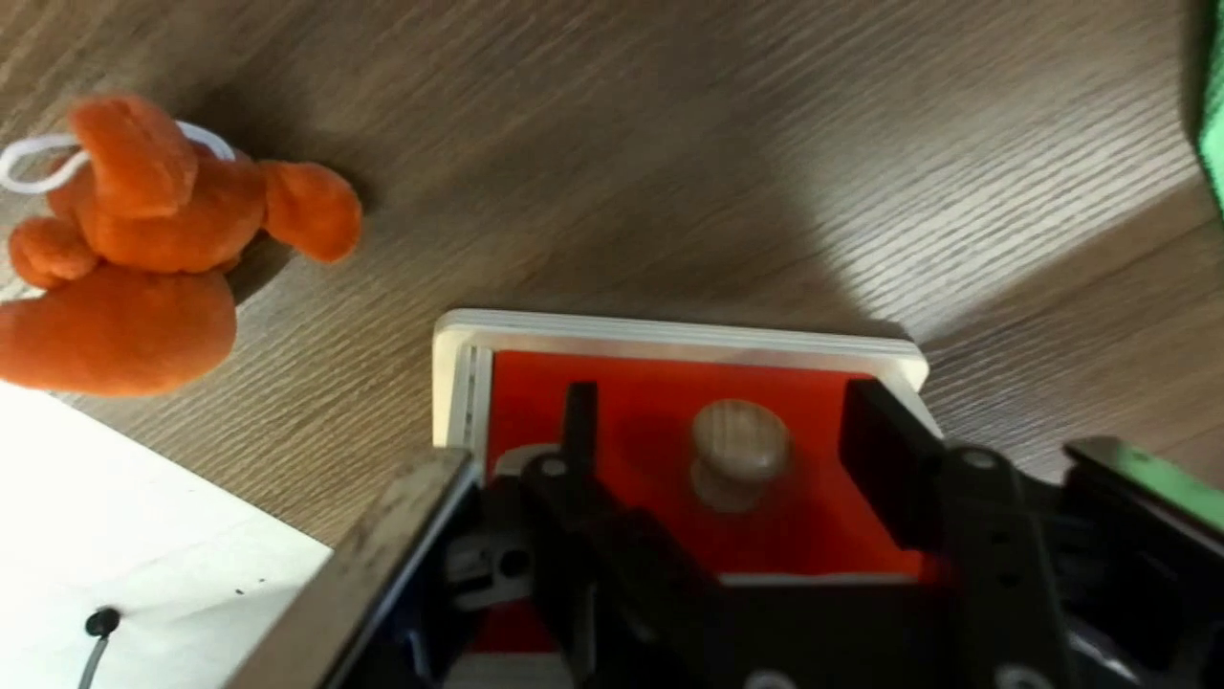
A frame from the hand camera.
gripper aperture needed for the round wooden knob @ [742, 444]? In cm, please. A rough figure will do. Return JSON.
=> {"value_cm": 2}
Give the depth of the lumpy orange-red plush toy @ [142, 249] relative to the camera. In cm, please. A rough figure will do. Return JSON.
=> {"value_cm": 14}
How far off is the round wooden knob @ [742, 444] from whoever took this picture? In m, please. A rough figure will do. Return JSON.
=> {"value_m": 0.16}
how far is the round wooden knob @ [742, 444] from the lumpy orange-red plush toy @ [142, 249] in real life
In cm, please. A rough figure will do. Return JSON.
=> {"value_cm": 13}
